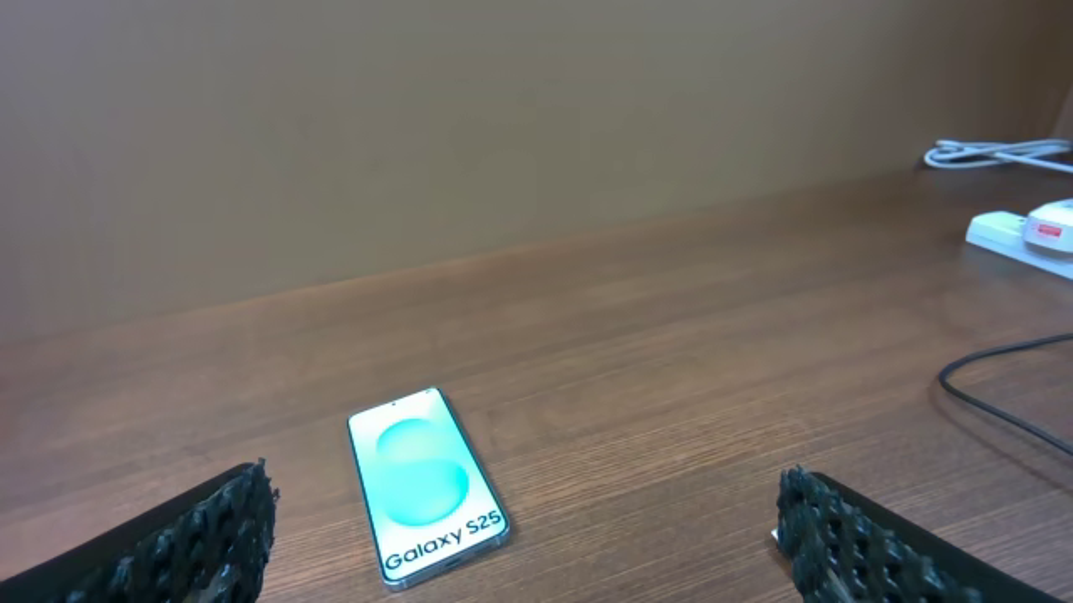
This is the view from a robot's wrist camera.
**Suppose the socket and the phone trade spots. Would the socket then be the one farther left in the image?
A. no
B. yes**
B

**Where would you grab the socket, its right or left side, to pull it out toward the nearest side edge of the image?
A. right
B. left**
A

**Of the socket and the phone, is the phone the one that isn't nearer the camera?
A. no
B. yes**
A

**For a time-of-flight sensor at the lens, would the socket or the phone return its echo later? Select the socket or the phone.
A. the socket
B. the phone**
A

**Moving your eyes downward from the top of the picture, which do you hit first: the socket or the phone?
A. the phone
B. the socket**
B

